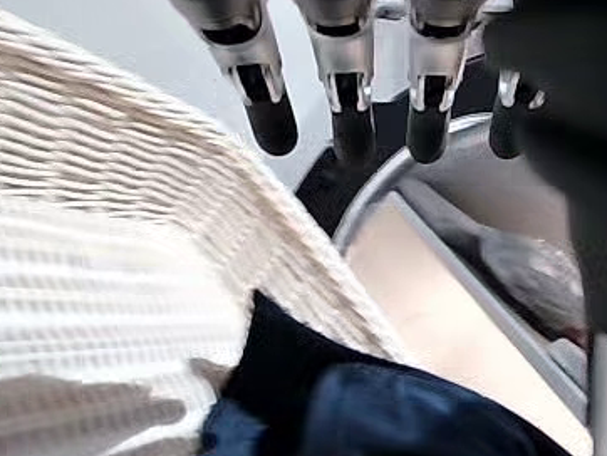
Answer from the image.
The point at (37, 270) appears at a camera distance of 8.5 in.
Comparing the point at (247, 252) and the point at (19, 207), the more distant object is the point at (247, 252).
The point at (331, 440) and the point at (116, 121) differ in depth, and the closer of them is the point at (331, 440).
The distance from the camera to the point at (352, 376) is 8.0 in.
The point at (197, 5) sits 4.1 in from the camera.
